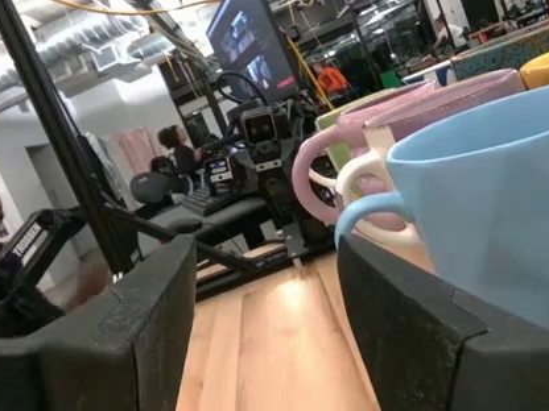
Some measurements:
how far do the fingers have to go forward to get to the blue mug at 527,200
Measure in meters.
0.024m

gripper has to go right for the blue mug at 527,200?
yes

